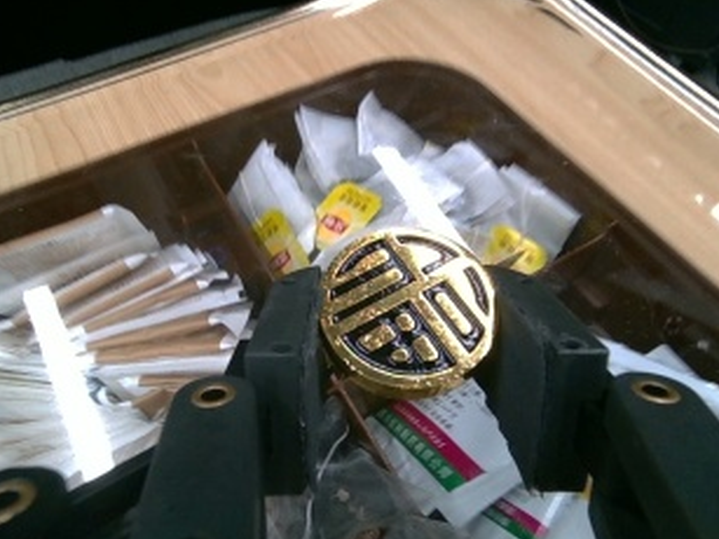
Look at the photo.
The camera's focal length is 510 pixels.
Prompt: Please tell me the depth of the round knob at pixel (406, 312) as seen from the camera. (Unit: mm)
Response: Approximately 92 mm

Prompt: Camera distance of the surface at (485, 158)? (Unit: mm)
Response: Approximately 239 mm

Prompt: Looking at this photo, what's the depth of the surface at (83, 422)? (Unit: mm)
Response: Approximately 153 mm

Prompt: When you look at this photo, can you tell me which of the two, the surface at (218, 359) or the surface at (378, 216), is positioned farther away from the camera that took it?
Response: The surface at (378, 216)

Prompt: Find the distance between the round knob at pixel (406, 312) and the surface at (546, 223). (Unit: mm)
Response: Approximately 143 mm

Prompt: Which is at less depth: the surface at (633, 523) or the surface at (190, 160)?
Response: The surface at (633, 523)

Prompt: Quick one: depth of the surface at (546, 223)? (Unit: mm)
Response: Approximately 214 mm

